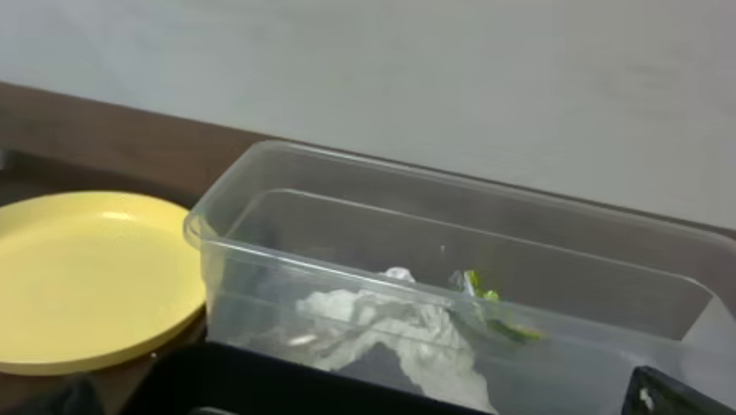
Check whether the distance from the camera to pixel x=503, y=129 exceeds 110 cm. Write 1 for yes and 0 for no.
0
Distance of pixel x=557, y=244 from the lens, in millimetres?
353
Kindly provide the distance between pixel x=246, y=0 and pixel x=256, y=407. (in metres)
0.443
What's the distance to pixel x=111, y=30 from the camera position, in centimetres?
60.4
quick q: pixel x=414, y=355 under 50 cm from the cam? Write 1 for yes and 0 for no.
1
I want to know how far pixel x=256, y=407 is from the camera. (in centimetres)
27.4
